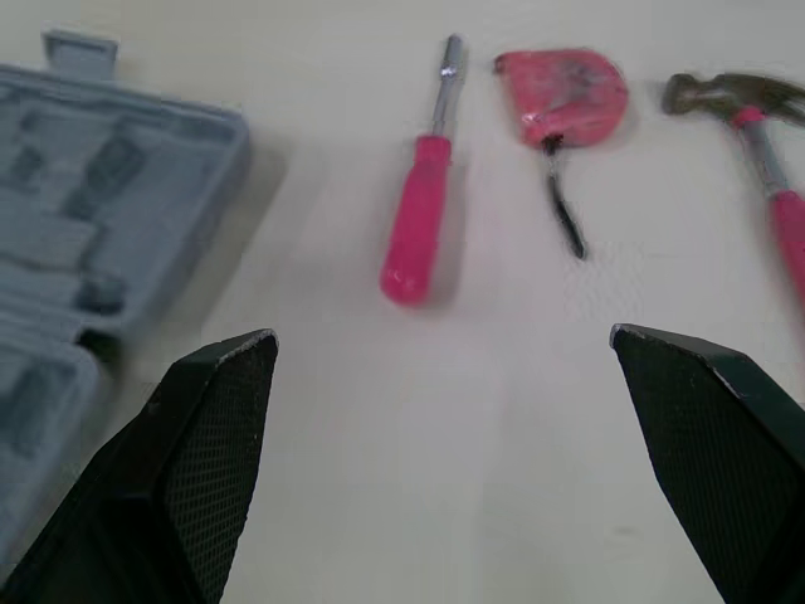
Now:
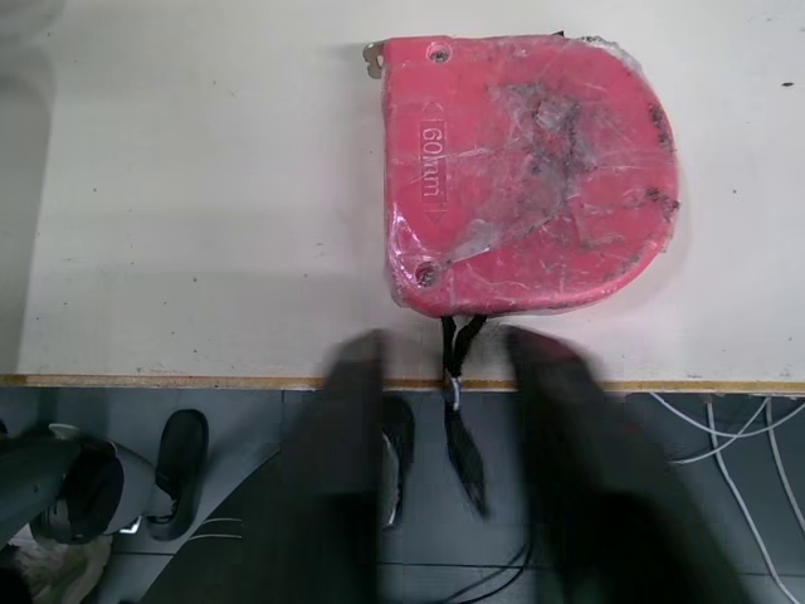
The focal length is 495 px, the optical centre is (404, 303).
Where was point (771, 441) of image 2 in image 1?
out of view
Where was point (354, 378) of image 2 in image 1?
on the gripper
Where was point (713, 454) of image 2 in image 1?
out of view
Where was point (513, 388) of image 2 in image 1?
on the gripper
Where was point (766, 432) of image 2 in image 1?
out of view
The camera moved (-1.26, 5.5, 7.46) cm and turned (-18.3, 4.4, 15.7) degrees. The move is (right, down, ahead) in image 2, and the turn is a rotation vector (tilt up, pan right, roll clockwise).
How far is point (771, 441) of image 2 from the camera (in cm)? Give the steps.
Same point in image 1: out of view, so can't triangulate
Estimated depth ≈ 66.6 cm
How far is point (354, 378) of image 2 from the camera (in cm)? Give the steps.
Same point in image 1: it moves with the camera, so can't triangulate
Estimated depth ≈ 8.5 cm
